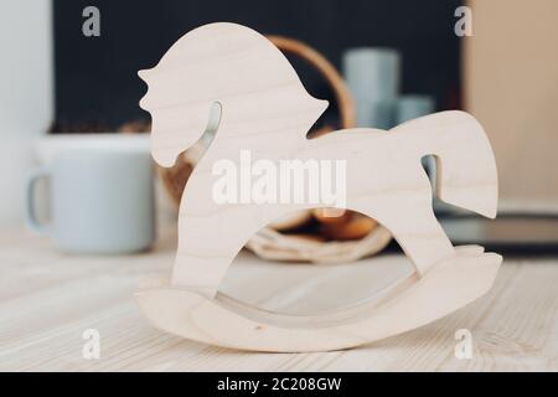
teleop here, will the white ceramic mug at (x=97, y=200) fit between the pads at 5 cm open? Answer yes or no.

no

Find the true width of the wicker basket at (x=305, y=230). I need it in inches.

~8.0 in

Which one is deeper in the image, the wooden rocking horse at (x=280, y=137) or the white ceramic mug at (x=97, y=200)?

the white ceramic mug

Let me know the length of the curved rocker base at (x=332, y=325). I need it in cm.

~19.3 cm

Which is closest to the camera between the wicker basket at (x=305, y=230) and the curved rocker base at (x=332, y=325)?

the curved rocker base

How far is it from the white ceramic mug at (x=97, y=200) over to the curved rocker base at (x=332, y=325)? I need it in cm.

~43.0 cm

